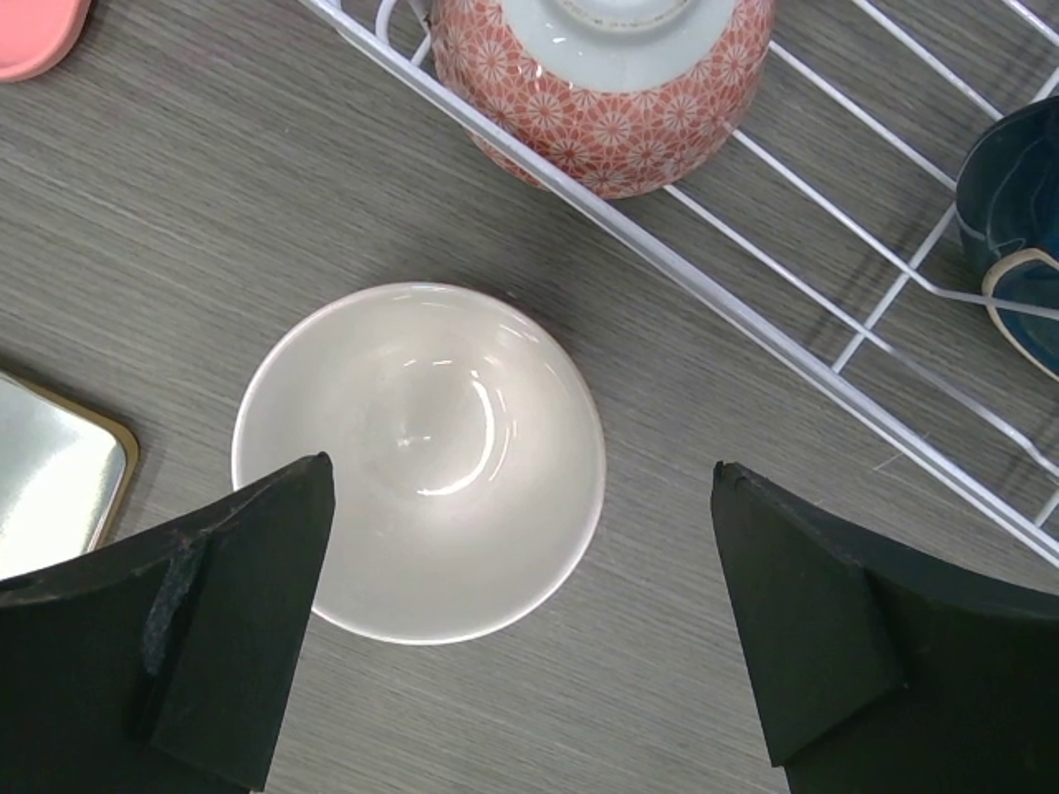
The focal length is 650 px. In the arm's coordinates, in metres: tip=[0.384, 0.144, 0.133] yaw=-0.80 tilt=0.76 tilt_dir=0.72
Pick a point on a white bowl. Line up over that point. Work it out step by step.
White bowl: at (454, 417)
Where the gripper would land: (512, 413)
Offset right in the picture ≈ -0.023 m
Offset up in the picture ≈ -0.002 m
Picture right, in the arm's axes = (cos(yaw), sin(yaw)) = (cos(-0.80), sin(-0.80)) = (0.697, -0.717)
Picture up, in the arm's axes = (-sin(yaw), cos(yaw)) = (0.717, 0.697)
Move = offset right · picture right + offset up · picture up = -0.023 · (0.697, -0.717) + (-0.002) · (0.717, 0.697) = (-0.017, 0.015) m
Goal = tip + move = (0.384, 0.144) + (-0.017, 0.015) = (0.367, 0.159) m
Length of the move = √((-0.017)² + 0.015²) = 0.023 m
Lined up already (within 0.02 m)? 0.023 ≥ 0.02, so no
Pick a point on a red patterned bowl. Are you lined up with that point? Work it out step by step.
Red patterned bowl: at (622, 90)
Where the gripper would land: (512, 413)
Offset right in the picture ≈ 0.030 m
Offset up in the picture ≈ 0.101 m
Picture right, in the arm's axes = (cos(yaw), sin(yaw)) = (cos(-0.80), sin(-0.80)) = (0.697, -0.717)
Picture up, in the arm's axes = (-sin(yaw), cos(yaw)) = (0.717, 0.697)
Move = offset right · picture right + offset up · picture up = 0.030 · (0.697, -0.717) + 0.101 · (0.717, 0.697) = (0.093, 0.049) m
Goal = tip + move = (0.384, 0.144) + (0.093, 0.049) = (0.477, 0.193) m
Length of the move = √(0.093² + 0.049²) = 0.105 m
Lined up (within 0.02 m)? 0.105 ≥ 0.02, so no
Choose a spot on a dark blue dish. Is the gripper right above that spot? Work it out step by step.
Dark blue dish: at (1010, 174)
Where the gripper would land: (512, 413)
Offset right in the picture ≈ 0.141 m
Offset up in the picture ≈ 0.079 m
Picture right, in the arm's axes = (cos(yaw), sin(yaw)) = (cos(-0.80), sin(-0.80)) = (0.697, -0.717)
Picture up, in the arm's axes = (-sin(yaw), cos(yaw)) = (0.717, 0.697)
Move = offset right · picture right + offset up · picture up = 0.141 · (0.697, -0.717) + 0.079 · (0.717, 0.697) = (0.155, -0.046) m
Goal = tip + move = (0.384, 0.144) + (0.155, -0.046) = (0.539, 0.098) m
Length of the move = √(0.155² + (-0.046)²) = 0.162 m
Lined up (within 0.02 m)? 0.162 ≥ 0.02, so no
